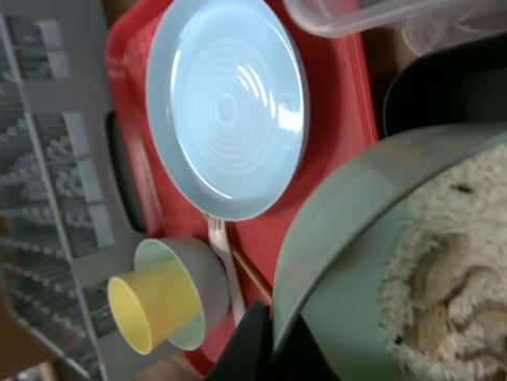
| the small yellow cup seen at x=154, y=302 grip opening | 6.6 cm. |
